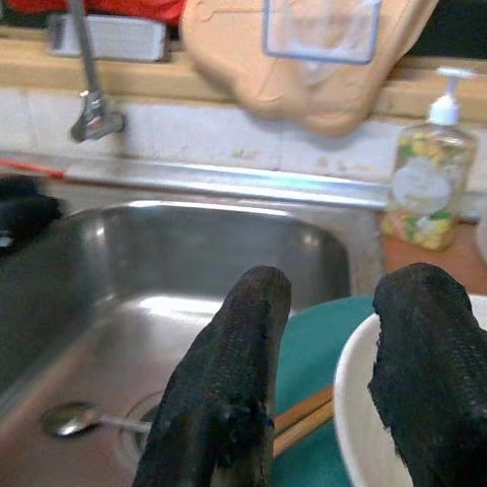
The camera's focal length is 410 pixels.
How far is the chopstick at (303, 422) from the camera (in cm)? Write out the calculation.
Real size ≈ 1.2 cm
Opposite edges: (293, 407), (310, 432)
Apparent size = √((310 − 293)² + (432 − 407)²) = 30 px
Distance from the camera = focal length × real size ÷ apparent size = 410 × 1.2 ÷ 30 = 16.4 cm
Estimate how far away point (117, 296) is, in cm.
53.6
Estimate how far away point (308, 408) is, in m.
0.171
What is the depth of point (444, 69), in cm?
39.7
